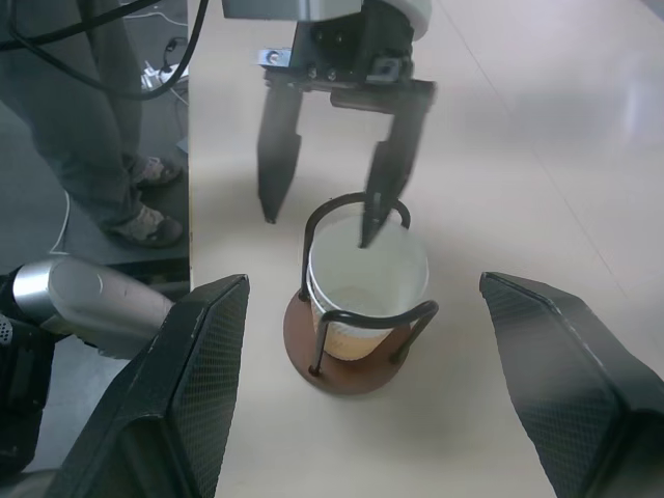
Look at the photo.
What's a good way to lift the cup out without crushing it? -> Grip its sides gently and lift straight up.
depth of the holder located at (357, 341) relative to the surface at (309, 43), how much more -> By about 0.063 m.
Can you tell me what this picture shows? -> A robot gripper's view of a pale cup in a brown holder on a light tabletop, with another gripper hanging above it and a person's legs in the background.
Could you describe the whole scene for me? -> A pale cup sits in a holder with a round brown base and dark curved bars, on a light, shiny tabletop. Dark gripper fingers come in from the lower corners, and another robotic gripper with two dark fingers hangs over the cup. To the left, beyond the table's edge, someone in long trousers and sneakers stands on a grey floor near some cables.
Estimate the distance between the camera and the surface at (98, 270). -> Depth: 0.466 m.
